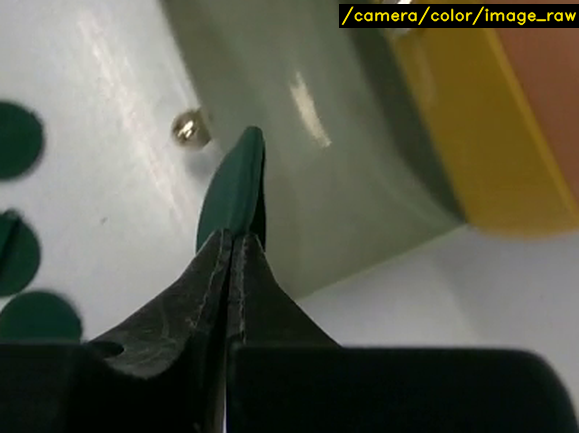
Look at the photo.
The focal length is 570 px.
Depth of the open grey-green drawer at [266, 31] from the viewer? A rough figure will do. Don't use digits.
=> thirty-five centimetres
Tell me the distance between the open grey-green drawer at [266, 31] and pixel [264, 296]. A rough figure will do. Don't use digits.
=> twenty-nine centimetres
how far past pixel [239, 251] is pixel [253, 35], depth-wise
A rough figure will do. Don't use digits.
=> twenty-three centimetres
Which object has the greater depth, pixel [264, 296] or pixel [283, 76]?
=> pixel [283, 76]
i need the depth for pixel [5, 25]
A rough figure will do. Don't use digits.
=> thirty-six centimetres
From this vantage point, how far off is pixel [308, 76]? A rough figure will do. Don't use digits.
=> thirty-six centimetres
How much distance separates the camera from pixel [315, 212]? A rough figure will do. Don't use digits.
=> thirty-four centimetres
